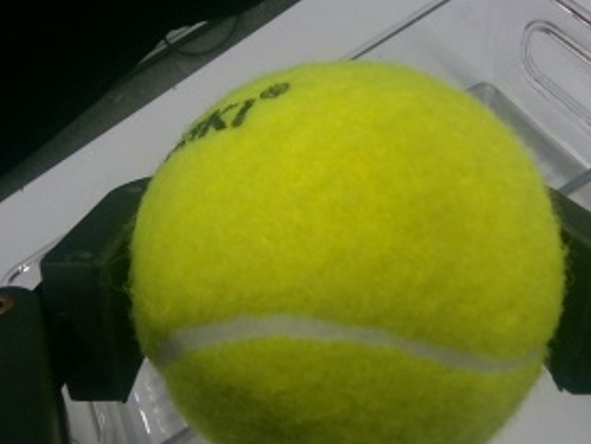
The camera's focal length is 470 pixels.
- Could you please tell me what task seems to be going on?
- A gripper seems to be holding a tennis ball, perhaps to pick it up or place it.
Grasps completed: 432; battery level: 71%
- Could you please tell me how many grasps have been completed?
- 432 grasps
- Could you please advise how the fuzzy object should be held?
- Firmly, from opposite sides.
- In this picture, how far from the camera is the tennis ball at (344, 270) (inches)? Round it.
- Close to 2 inches.
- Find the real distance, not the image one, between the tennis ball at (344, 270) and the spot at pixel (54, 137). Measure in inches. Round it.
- It's about 56 inches.
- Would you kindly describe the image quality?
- The image is somewhat soft and grainy, with the upper left corner very dark.
